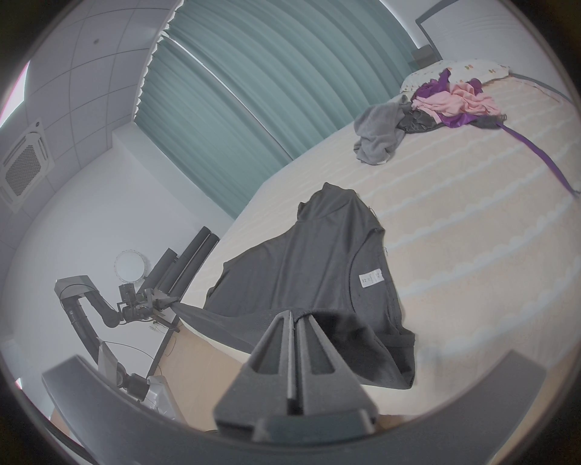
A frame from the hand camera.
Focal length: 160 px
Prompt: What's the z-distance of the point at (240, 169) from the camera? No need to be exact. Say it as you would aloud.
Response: Two hundred three centimetres

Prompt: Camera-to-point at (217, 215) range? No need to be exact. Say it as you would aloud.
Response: Two hundred sixty-one centimetres

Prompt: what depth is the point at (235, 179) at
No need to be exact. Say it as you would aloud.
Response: Two hundred eighteen centimetres

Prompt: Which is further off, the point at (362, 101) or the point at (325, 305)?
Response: The point at (362, 101)

